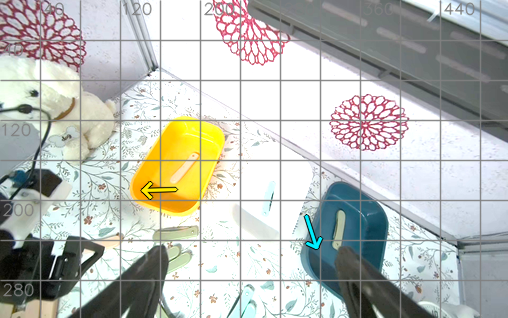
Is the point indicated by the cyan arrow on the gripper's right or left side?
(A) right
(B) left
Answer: A
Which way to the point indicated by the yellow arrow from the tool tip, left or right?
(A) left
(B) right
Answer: A
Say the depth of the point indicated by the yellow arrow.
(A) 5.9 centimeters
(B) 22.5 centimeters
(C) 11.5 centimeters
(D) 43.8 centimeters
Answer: D
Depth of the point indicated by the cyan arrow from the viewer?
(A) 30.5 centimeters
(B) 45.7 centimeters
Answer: B
